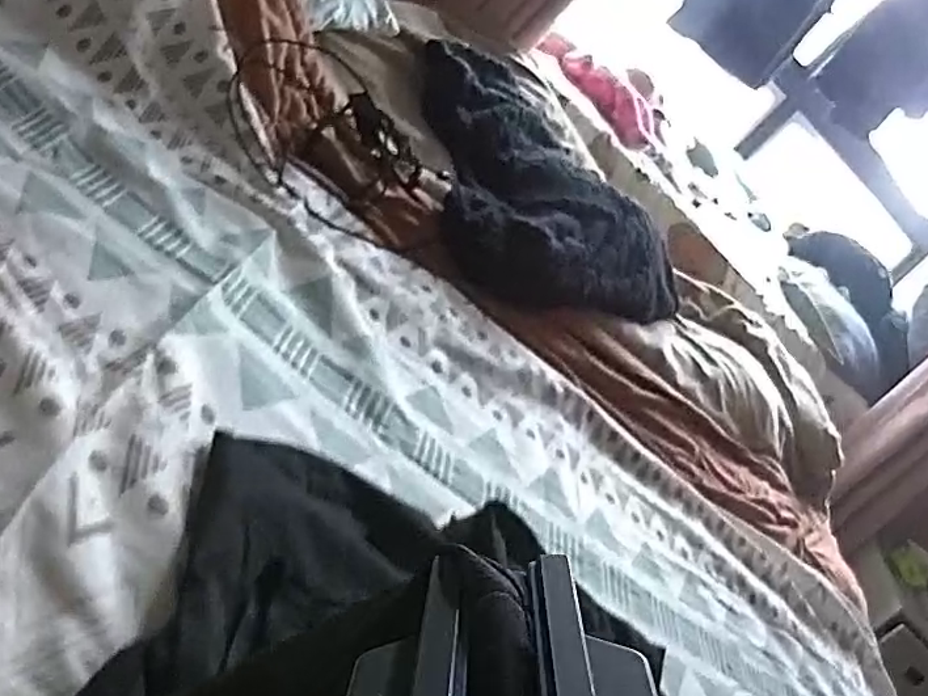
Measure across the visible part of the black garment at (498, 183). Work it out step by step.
Actual size ≈ 47.6 cm
Edge pixels: (423, 101), (623, 318)
Size in pixels = √((623 − 423)² + (318 − 101)²) = 295 px
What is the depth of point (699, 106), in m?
2.53
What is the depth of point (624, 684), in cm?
8.9
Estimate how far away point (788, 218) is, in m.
2.66
